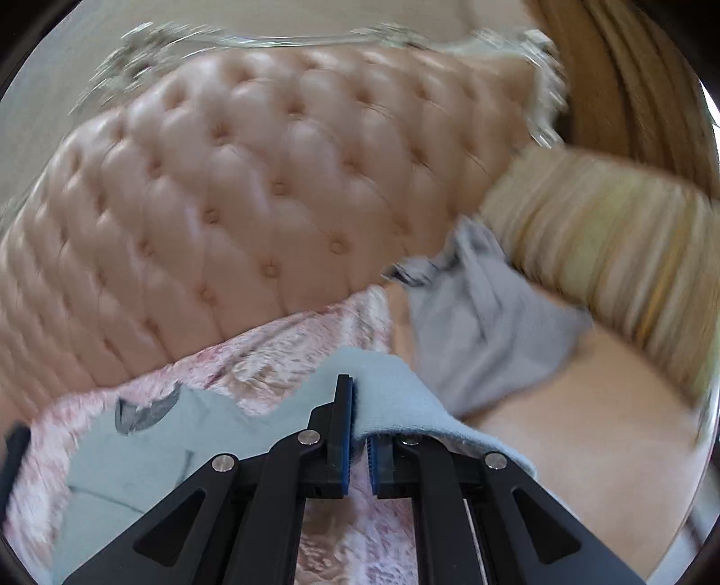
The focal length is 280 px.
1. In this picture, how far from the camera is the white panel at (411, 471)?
can't see any white panel
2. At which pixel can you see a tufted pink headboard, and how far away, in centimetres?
(252, 189), 40 cm
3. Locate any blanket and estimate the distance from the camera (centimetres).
(288, 338), 41 cm
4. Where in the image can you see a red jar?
red jar not found
